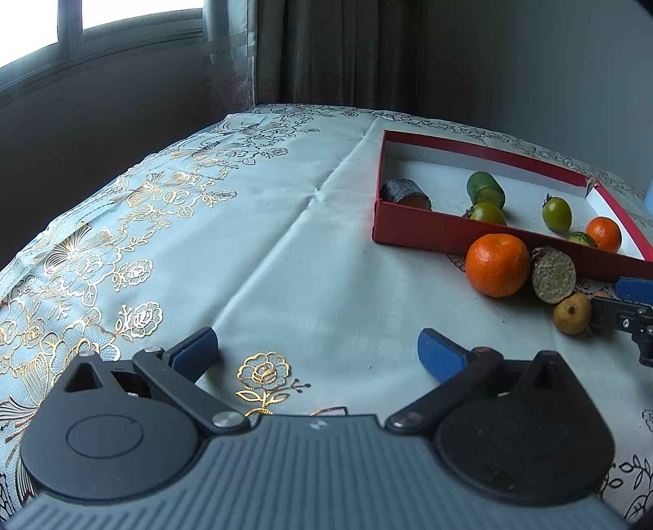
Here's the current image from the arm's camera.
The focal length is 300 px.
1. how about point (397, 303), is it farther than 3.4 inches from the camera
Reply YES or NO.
YES
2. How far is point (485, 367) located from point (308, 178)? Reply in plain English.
10.3 inches
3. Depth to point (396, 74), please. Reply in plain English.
It's roughly 40.2 inches from the lens.
